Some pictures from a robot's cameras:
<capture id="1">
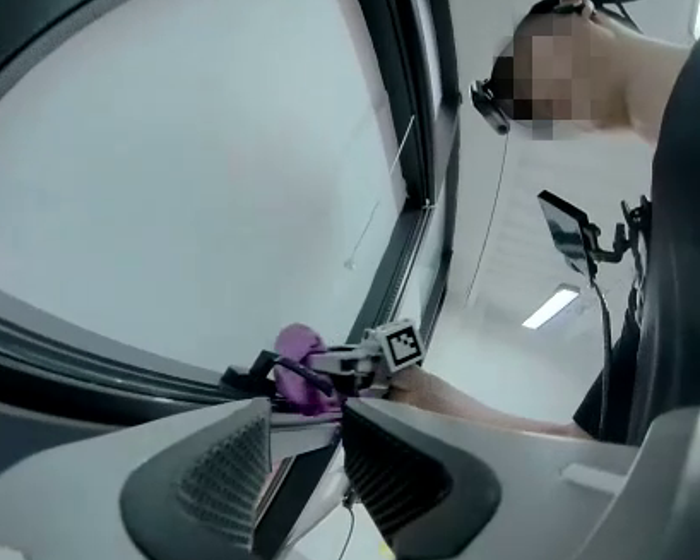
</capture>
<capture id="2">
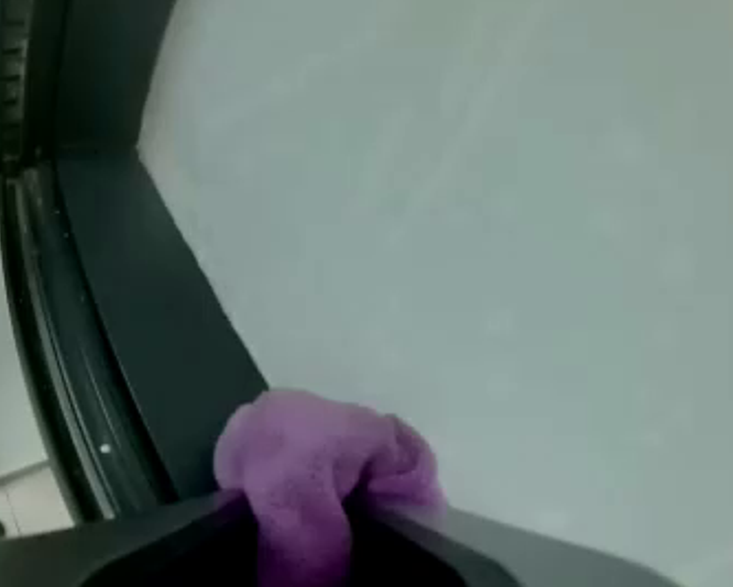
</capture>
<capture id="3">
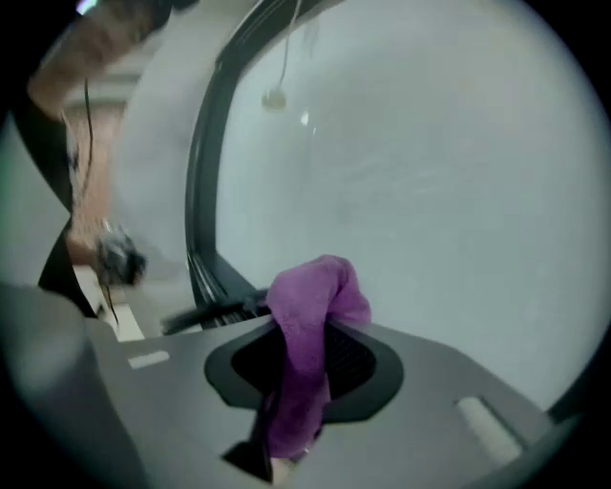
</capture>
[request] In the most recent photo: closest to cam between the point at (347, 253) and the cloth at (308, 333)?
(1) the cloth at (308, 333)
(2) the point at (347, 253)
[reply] 1
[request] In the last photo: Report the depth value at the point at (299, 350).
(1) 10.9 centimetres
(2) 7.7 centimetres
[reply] 2
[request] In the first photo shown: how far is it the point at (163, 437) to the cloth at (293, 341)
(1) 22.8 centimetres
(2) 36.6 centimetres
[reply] 2
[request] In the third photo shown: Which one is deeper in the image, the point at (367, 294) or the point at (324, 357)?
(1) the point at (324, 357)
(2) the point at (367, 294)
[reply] 2
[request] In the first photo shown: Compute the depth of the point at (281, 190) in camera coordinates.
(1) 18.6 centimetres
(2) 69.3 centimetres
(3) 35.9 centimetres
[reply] 3
